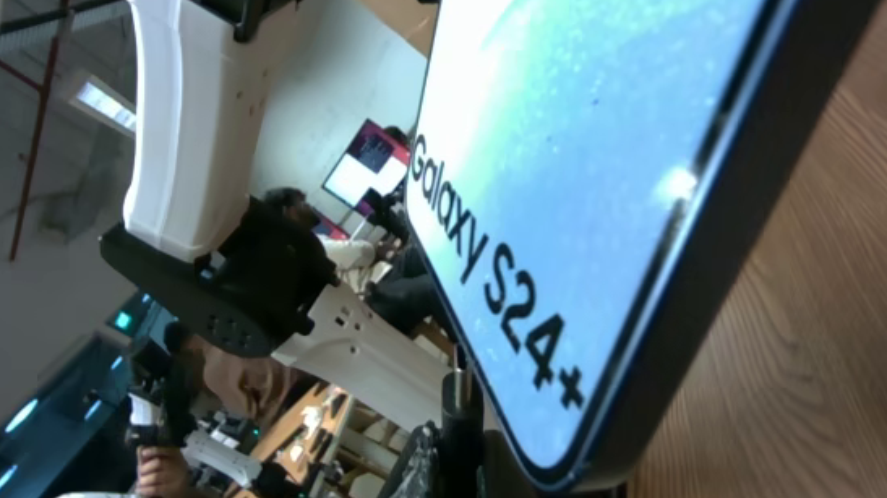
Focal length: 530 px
(1) If I want the fingers aimed exactly at the phone, how do I shift them without going forward?
Solution: 1.5cm to the right; 6.5cm up
(2) What distance is the phone from the camera at?
Solution: Roughly 4.9cm
